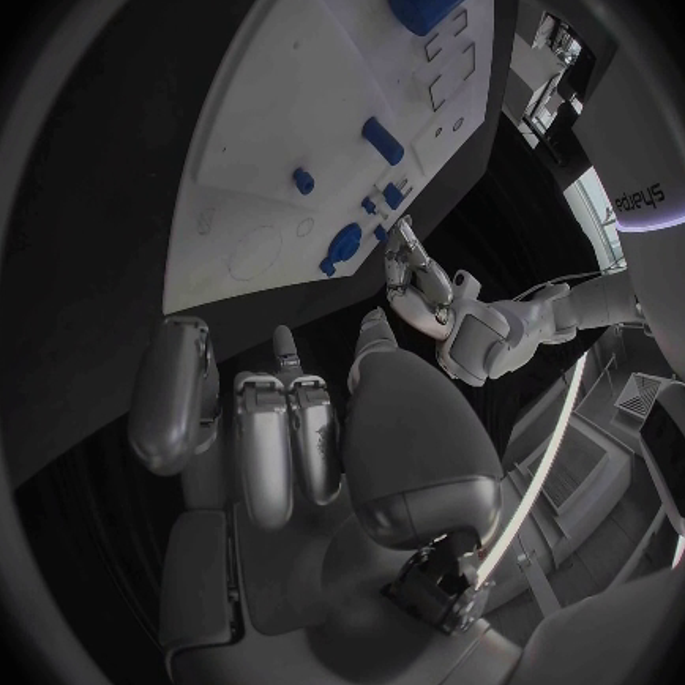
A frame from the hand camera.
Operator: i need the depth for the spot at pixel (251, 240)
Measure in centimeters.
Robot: 18cm
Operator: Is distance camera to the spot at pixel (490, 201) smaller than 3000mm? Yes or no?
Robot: Yes
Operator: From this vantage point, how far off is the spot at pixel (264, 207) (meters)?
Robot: 0.16m
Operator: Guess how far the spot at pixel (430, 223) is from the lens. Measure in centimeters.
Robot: 62cm
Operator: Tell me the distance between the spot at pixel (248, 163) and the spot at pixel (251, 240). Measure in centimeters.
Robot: 8cm
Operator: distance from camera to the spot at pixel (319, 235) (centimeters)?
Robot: 26cm
